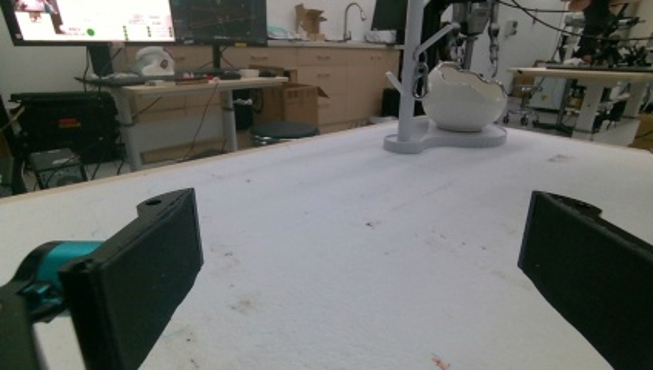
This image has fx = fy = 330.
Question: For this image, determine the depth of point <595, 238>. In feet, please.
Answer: 0.2 ft

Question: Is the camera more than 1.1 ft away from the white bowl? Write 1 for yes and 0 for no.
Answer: 1

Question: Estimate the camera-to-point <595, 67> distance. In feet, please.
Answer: 6.2 ft

